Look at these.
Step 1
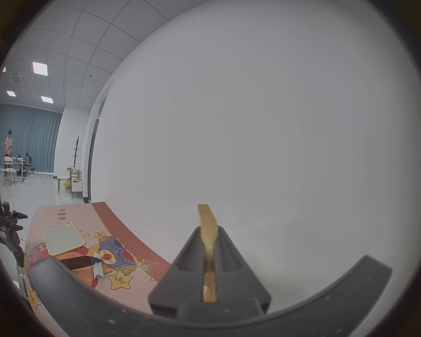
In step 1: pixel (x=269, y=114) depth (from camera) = 24.0 cm
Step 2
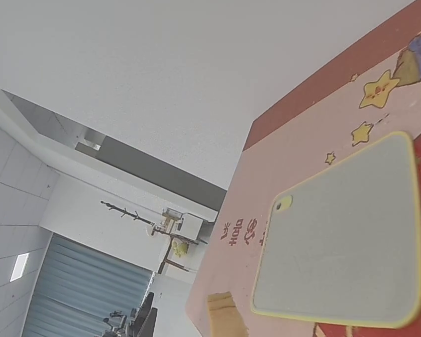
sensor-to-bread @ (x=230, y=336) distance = 7.1 cm
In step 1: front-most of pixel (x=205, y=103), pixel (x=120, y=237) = pixel (x=205, y=103)
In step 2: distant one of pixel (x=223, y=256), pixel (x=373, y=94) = pixel (x=223, y=256)
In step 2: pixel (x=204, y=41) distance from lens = 58.4 cm
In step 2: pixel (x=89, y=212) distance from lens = 455.8 cm
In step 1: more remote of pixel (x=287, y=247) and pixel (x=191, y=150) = pixel (x=191, y=150)
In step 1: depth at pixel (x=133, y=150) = 50.7 cm
